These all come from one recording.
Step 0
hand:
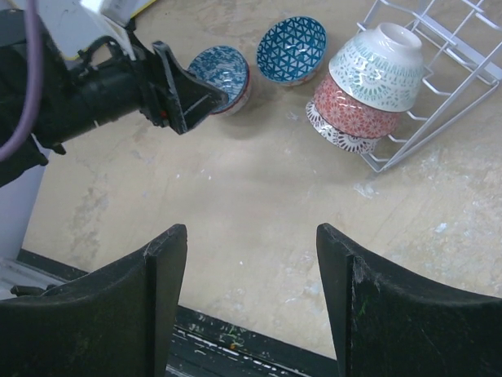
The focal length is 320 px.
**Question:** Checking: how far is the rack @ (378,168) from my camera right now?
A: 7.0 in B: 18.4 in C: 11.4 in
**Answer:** B

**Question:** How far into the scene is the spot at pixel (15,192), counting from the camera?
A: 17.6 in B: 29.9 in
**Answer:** B

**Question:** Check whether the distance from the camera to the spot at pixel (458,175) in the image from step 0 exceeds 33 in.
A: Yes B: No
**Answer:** B

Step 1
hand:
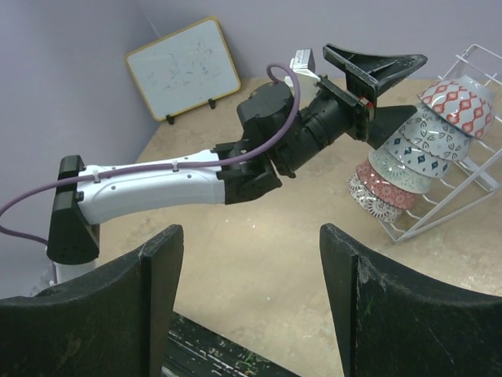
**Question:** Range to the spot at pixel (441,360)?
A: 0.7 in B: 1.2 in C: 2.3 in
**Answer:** C

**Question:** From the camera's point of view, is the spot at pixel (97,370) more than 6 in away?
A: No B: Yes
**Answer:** A

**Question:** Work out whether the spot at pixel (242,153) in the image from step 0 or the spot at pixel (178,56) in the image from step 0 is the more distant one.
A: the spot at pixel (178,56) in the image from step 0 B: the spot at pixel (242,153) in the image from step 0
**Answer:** A

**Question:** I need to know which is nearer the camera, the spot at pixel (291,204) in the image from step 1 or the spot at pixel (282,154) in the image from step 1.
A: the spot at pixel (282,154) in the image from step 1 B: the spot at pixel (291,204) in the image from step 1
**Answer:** A

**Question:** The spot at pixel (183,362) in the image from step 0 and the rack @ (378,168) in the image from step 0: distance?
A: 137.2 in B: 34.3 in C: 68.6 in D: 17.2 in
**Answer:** D

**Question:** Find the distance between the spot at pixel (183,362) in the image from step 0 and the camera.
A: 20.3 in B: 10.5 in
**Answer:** A

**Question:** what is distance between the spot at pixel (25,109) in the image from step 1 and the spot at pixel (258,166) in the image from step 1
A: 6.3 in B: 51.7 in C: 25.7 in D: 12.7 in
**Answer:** C

